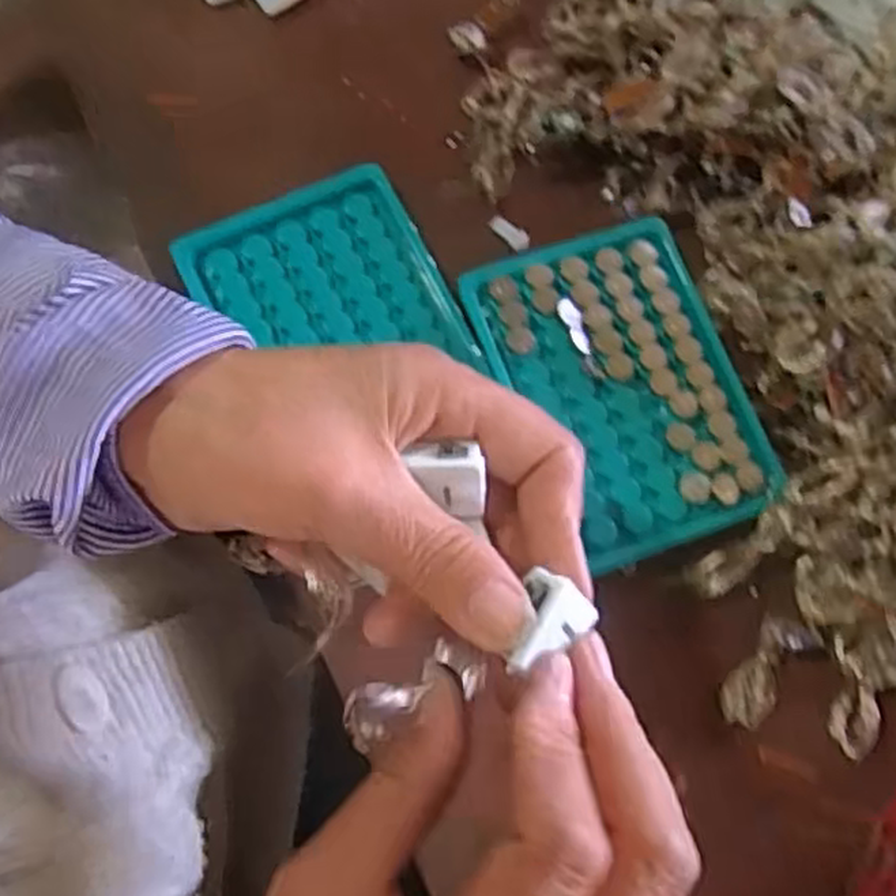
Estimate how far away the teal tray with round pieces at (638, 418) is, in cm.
35.9
